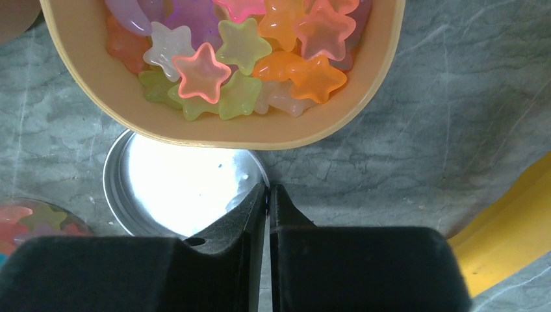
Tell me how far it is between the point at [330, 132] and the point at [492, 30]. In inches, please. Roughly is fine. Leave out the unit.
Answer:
4
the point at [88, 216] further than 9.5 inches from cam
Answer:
no
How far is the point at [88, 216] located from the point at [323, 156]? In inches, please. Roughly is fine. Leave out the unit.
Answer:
6
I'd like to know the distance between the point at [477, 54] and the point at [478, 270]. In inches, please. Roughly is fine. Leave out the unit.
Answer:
4
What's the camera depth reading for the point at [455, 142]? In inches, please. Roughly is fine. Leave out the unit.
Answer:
5
